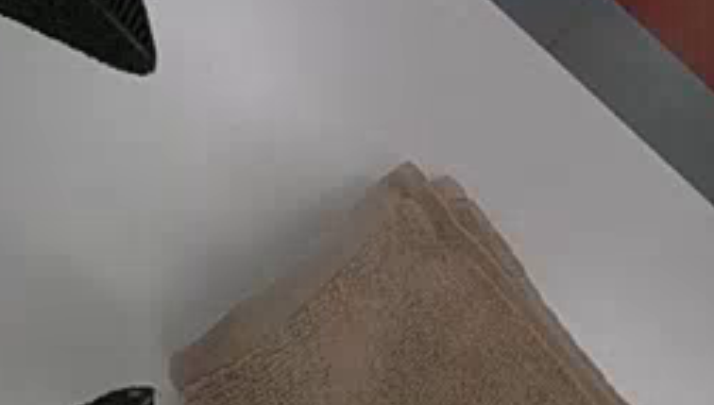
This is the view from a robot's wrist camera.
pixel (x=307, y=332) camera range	239 millimeters
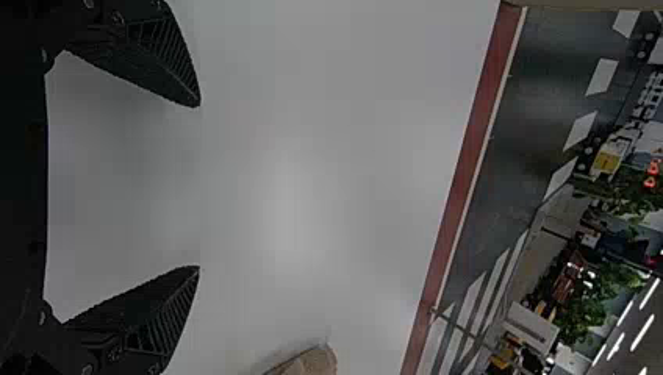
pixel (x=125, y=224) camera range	190 millimeters
